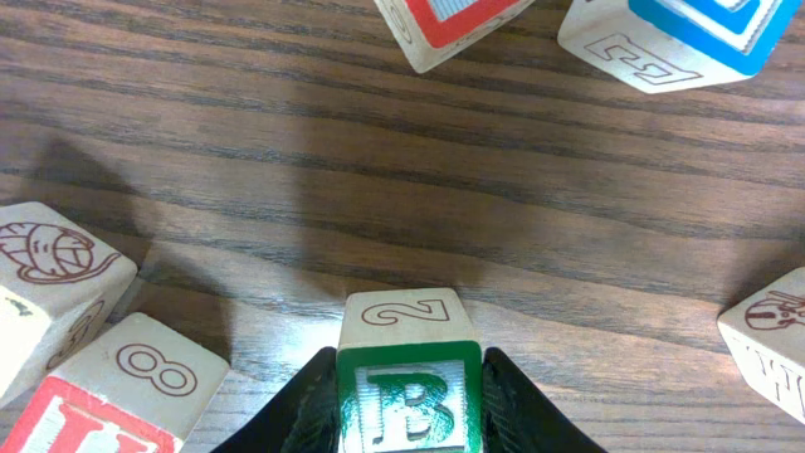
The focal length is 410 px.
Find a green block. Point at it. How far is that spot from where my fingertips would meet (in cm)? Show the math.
Where the fingertips would meet: at (401, 371), depth ≈ 9.5 cm
Green block: at (409, 384), depth ≈ 8.0 cm
Forward = object depth - fingertip depth = 8.0 - 9.5 = -1.5 cm
Right of the fingertips ≈ 0.2 cm
Down from the fingertips ≈ -0.3 cm
Distance = √(forward² + right² + down²) = √((-1.5)² + 0.2² + (-0.3)²) = 1.5 cm
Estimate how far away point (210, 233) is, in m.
0.105
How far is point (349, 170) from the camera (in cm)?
10.3
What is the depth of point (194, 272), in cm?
10.7
